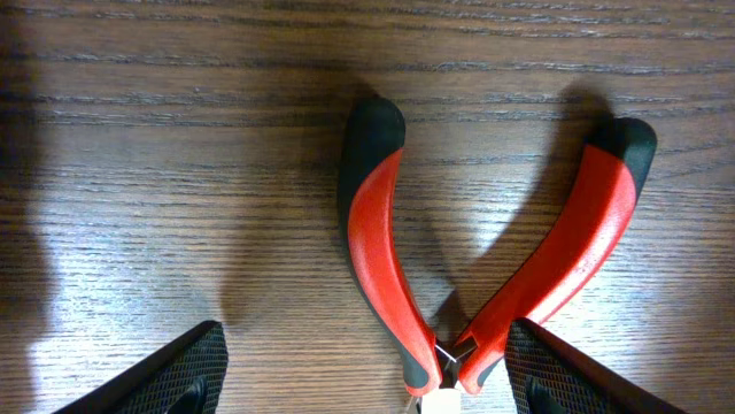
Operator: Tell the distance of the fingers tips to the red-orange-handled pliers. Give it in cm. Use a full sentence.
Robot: Right now, the red-orange-handled pliers is 5.5 cm from the gripper tips.
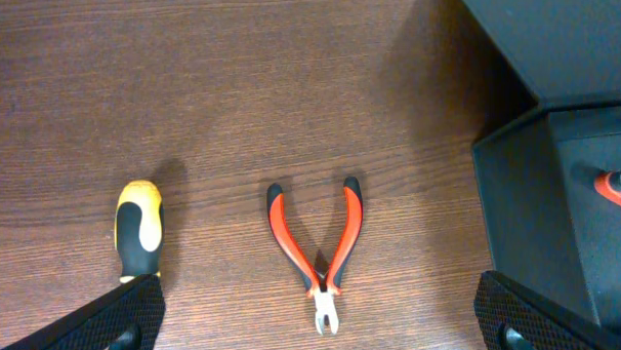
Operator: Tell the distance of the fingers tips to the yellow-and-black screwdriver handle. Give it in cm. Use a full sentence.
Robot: Right now, the yellow-and-black screwdriver handle is 16.8 cm from the gripper tips.
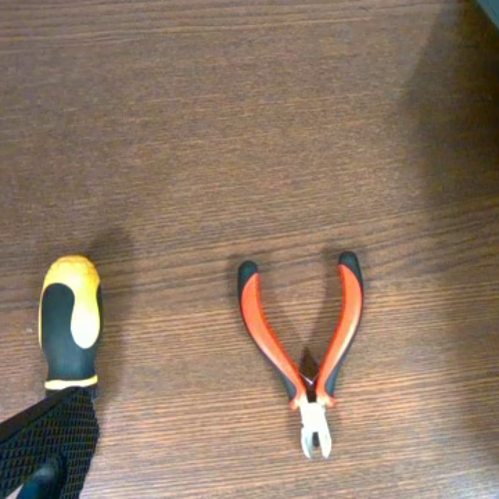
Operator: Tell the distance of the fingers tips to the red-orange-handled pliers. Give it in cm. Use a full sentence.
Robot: Right now, the red-orange-handled pliers is 14.9 cm from the gripper tips.
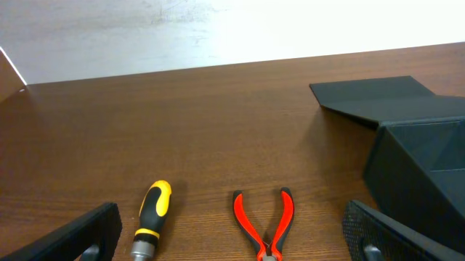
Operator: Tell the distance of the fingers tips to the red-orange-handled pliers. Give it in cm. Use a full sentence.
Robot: Right now, the red-orange-handled pliers is 16.0 cm from the gripper tips.
